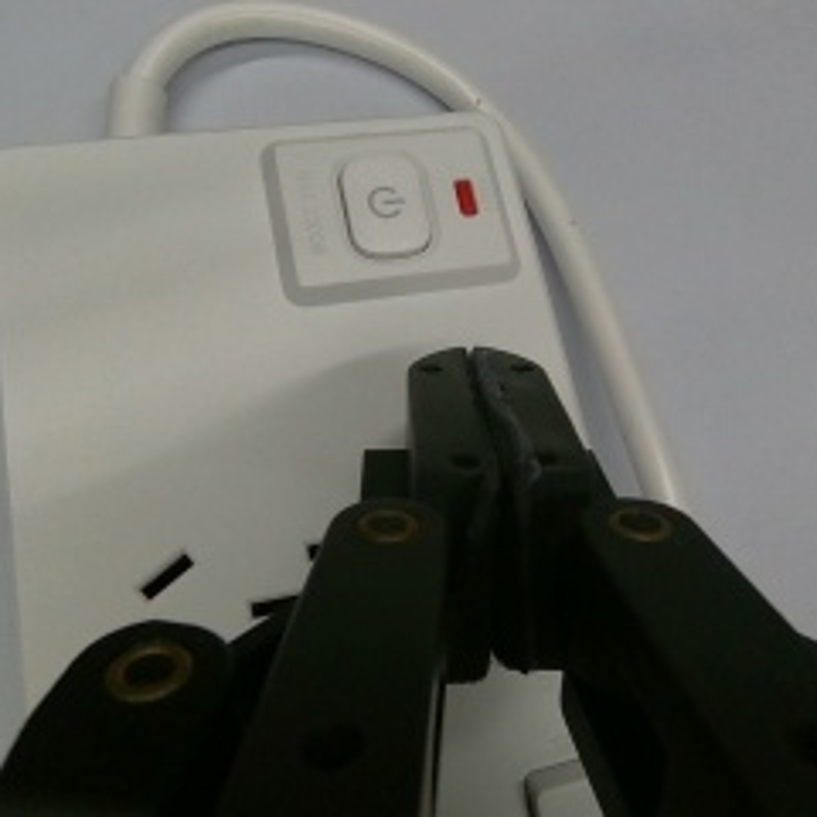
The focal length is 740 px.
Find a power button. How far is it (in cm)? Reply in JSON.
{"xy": [379, 182], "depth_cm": 11.9}
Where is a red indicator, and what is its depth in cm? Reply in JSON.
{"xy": [464, 195], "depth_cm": 12.2}
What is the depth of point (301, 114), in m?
0.151
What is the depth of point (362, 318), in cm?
11.5
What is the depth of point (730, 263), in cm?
15.6
